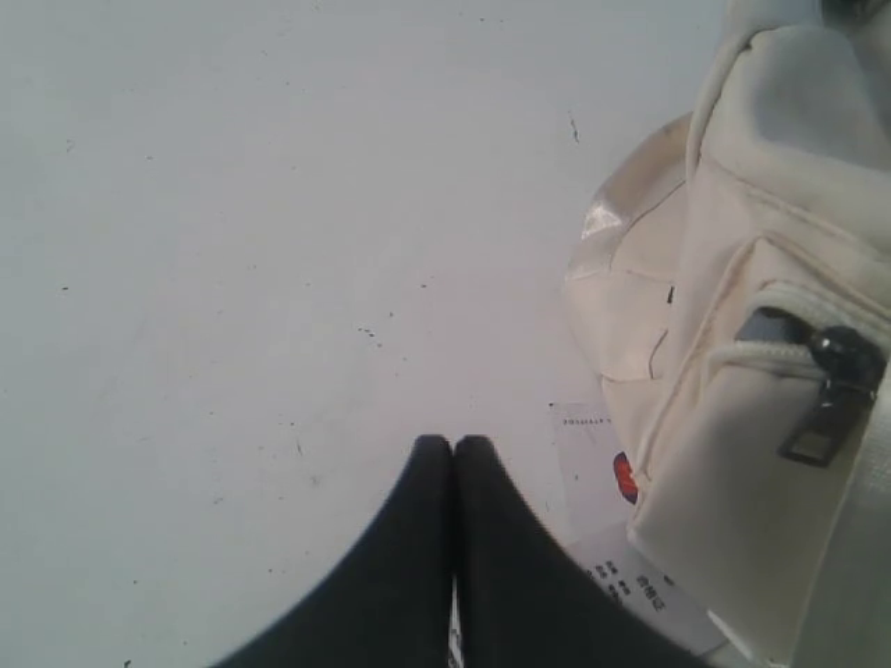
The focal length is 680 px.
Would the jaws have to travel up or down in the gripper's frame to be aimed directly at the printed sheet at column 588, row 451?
down

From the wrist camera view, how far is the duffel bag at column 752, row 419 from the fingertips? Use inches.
2.8 inches

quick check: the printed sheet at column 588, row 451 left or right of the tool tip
right

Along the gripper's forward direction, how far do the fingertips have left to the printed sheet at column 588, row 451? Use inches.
5.3 inches

